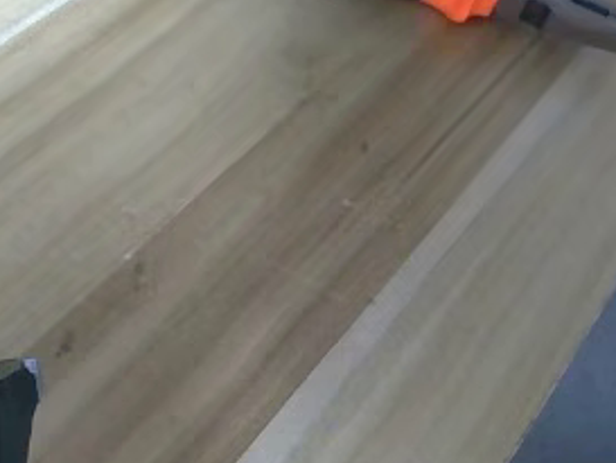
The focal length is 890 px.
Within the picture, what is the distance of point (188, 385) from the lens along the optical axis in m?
0.221

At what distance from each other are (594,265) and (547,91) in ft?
0.232

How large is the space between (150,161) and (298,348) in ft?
0.233

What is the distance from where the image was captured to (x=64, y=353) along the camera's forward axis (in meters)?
0.218

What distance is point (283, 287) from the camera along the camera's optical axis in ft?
0.800

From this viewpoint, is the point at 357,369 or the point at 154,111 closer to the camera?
the point at 357,369

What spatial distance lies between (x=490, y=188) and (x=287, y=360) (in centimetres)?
9.3

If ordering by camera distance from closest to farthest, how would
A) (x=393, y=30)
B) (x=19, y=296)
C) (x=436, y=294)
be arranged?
(x=19, y=296)
(x=436, y=294)
(x=393, y=30)

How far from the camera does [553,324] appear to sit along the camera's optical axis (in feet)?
0.847

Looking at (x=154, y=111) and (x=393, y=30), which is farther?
(x=393, y=30)

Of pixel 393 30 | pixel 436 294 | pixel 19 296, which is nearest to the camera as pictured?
pixel 19 296

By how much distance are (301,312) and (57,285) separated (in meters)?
0.065

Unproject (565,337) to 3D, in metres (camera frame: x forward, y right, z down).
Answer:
(0.256, 0.073, 0.031)

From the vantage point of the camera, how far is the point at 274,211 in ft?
0.847

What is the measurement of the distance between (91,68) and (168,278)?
0.078 meters

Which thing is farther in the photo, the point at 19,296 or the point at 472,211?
the point at 472,211

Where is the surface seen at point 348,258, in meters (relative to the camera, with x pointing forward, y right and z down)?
(0.255, 0.011, 0.008)

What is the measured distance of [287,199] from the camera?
26.2cm

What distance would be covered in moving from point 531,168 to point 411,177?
4.2 centimetres

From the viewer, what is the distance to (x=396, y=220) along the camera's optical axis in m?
0.267

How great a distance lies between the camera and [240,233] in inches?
9.88

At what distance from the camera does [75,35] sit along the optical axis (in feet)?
0.920

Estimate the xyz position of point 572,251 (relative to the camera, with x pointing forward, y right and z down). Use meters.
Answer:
(0.275, 0.080, 0.007)
